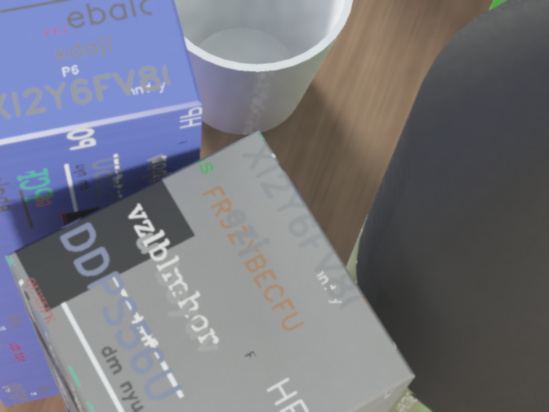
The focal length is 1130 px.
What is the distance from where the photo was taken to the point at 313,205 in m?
0.49

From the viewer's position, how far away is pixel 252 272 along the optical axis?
25.7cm

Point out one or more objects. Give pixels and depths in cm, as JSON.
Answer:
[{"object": "cup", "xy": [256, 42], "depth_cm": 51.2}]

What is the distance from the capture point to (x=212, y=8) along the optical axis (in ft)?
1.63

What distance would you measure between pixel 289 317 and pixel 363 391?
2.3 cm

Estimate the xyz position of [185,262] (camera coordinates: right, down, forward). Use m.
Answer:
(-0.020, 0.013, 0.257)

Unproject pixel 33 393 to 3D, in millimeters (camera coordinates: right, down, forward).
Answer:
(-93, 72, 435)

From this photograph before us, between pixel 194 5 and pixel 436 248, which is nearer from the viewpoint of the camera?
pixel 436 248

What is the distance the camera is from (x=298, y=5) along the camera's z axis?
48.7 centimetres

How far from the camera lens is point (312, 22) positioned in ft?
1.58

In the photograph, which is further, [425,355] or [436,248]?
[425,355]

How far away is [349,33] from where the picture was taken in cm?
52.2

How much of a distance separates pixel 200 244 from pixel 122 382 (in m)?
0.04

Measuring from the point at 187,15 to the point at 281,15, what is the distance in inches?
1.69

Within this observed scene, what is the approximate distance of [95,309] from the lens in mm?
251

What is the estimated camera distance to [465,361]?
0.26 m

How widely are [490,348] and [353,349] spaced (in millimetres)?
30
